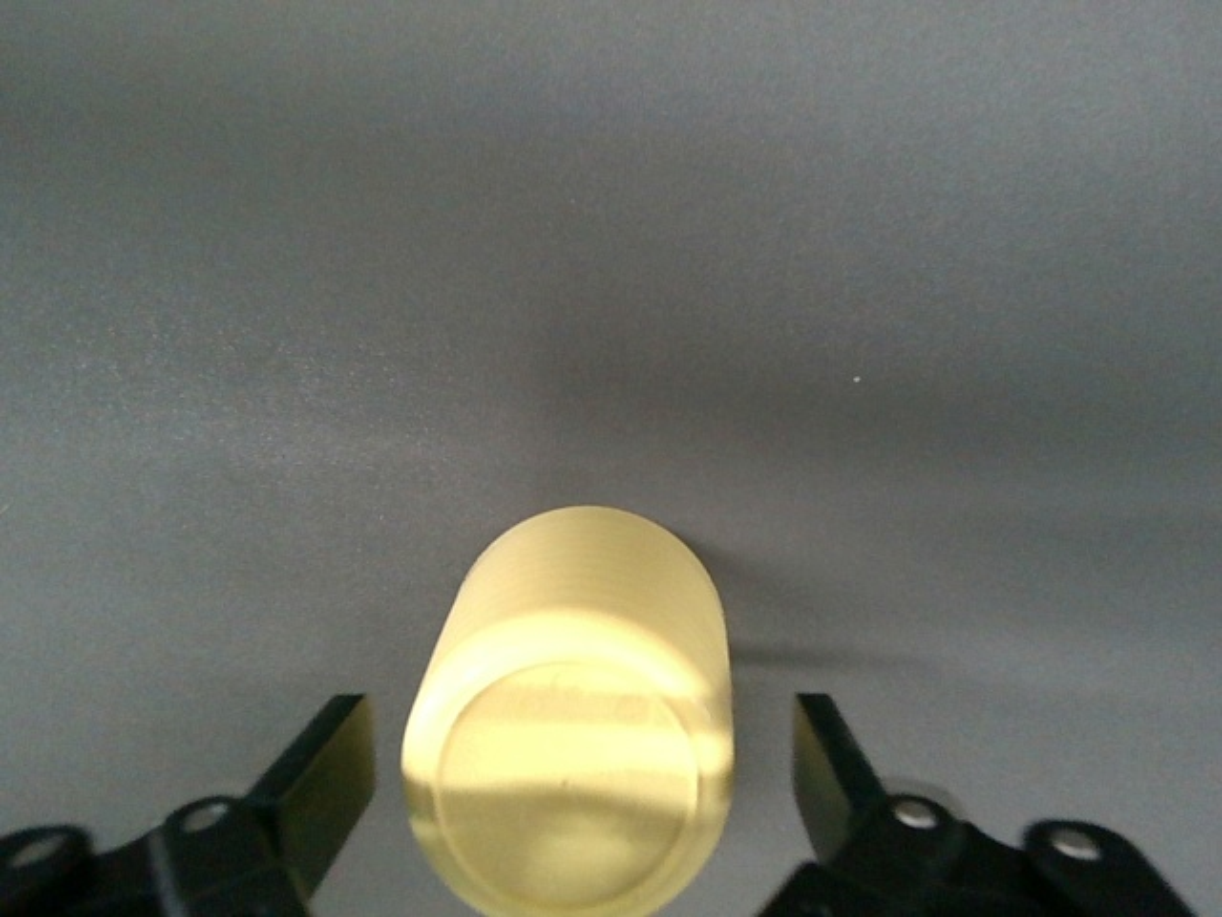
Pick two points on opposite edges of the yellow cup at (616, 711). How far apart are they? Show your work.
Physical span ~ 5.4 cm
Endpoints: (411, 711), (730, 711)
Span in the image = 730 - 411 = 319 px
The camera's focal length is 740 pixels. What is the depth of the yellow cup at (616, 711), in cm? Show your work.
Distance from the camera = focal length * physical span / span in the image = 740 * 5.4 / 319 = 12.5 cm
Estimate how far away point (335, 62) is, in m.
0.192
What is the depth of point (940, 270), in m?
0.195
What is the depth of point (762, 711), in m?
0.200
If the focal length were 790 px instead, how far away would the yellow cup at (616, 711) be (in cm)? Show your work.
Distance from the camera = focal length * physical span / span in the image = 790 * 5.4 / 319 = 13.4 cm
